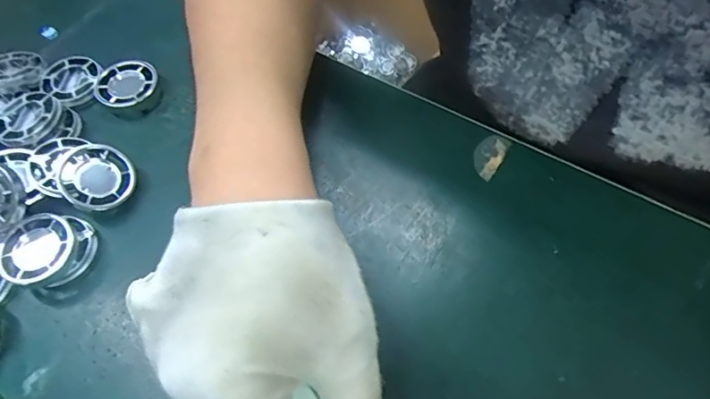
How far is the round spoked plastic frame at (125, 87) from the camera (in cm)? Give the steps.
Edges: (94, 84), (158, 83)
Real span: about 4.1 cm
Apparent span = sqrt((158 - 94)^2 + (84 - 83)^2) = 64 px
Focal length: about 520 px
Depth = focal length * real span / apparent span = 520 * 4.1 / 64 = 33.3 cm
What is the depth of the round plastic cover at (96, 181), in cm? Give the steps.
Edges: (56, 177), (136, 177)
Real span: about 4.5 cm
Apparent span = 136 - 56 = 80 px
Depth = focal length * real span / apparent span = 520 * 4.5 / 80 = 29.2 cm
